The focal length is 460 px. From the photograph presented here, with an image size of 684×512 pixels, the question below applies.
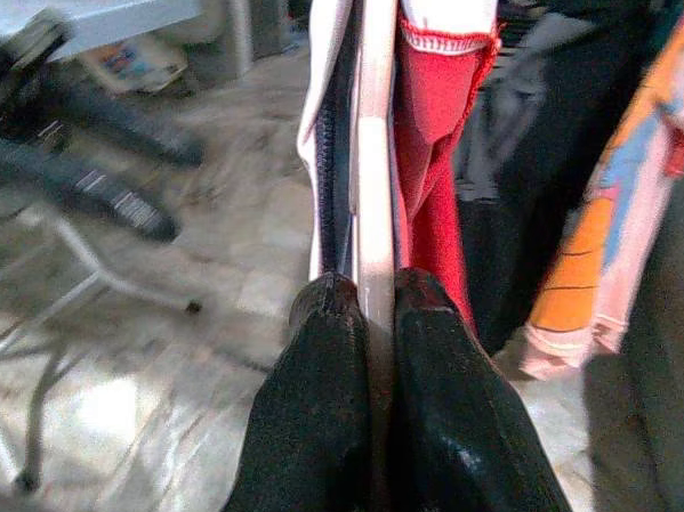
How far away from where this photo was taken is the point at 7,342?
3.024 feet

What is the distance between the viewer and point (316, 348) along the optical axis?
0.067 meters

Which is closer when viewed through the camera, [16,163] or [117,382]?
[16,163]

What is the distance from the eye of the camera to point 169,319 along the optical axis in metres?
1.056

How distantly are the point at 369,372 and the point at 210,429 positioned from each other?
2.905 feet

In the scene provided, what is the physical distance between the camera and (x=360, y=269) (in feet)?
0.291

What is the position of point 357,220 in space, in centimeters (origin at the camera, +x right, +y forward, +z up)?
(0.3, 9.6, 0.7)

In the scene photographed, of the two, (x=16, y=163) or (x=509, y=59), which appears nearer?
(x=16, y=163)

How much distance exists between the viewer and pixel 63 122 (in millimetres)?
203

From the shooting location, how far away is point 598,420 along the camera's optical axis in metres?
0.874

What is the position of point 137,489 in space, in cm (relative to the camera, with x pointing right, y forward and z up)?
(-36.1, 79.4, -41.3)

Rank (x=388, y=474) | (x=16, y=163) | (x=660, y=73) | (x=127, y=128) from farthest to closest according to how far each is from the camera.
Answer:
(x=660, y=73)
(x=127, y=128)
(x=16, y=163)
(x=388, y=474)

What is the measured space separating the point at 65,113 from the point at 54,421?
89.6cm

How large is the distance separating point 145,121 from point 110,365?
0.901 meters

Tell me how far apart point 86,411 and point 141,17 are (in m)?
0.730

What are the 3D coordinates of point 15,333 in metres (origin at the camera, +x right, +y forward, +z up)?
(-0.675, 0.927, -0.160)

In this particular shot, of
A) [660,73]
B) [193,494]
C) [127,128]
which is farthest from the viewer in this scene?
[193,494]

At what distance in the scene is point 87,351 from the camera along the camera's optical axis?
99.3cm

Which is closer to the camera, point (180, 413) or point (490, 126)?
point (490, 126)

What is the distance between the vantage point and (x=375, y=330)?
0.260 feet

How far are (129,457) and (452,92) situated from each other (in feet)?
3.041

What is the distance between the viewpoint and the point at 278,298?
3.605 ft

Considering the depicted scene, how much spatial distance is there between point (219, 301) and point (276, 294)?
0.137 m
